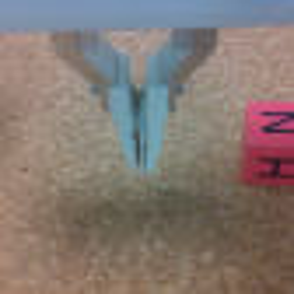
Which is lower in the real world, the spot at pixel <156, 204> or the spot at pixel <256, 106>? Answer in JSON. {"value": "spot at pixel <156, 204>"}
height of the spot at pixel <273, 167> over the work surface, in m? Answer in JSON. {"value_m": 0.02}
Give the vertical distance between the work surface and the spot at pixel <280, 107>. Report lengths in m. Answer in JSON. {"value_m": 0.04}
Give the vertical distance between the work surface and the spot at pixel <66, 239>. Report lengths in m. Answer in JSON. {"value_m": 0.00}
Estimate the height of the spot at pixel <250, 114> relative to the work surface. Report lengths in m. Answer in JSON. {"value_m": 0.03}
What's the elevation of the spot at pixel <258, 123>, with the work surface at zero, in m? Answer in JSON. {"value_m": 0.03}
